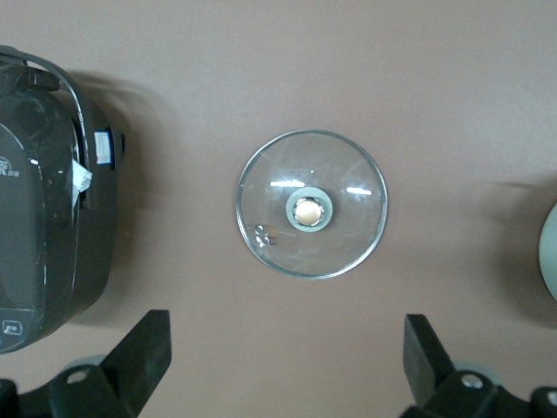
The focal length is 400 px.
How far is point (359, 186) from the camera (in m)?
0.633
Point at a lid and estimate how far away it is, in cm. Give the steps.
Pixel: (313, 193)
Edges: (237, 195), (386, 212)
Size in the image = sqrt((386 - 237)^2 + (212 - 195)^2) = 150 px
Actual size ≈ 24.0 cm
Distance from the camera = focal length * actual size / size in the image = 400 * 24.0 / 150 = 64.0 cm
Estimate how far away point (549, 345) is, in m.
0.645
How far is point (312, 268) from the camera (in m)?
0.648
